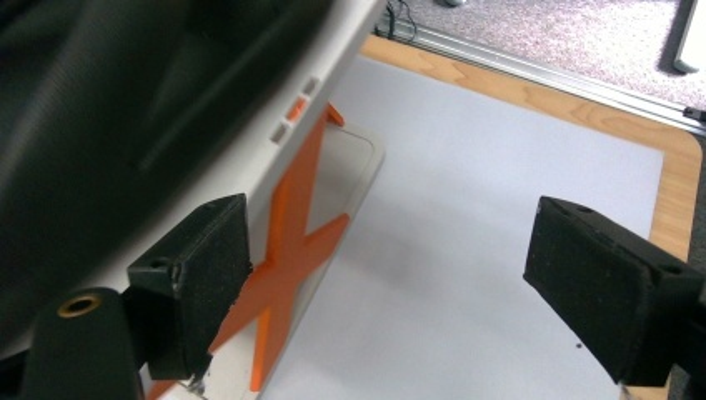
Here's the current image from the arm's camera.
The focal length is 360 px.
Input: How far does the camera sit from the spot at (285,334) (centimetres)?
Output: 25.1
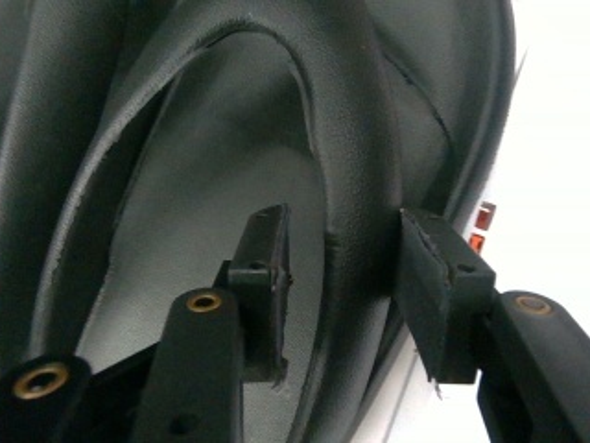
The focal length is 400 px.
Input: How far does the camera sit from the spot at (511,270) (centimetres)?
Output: 29.3
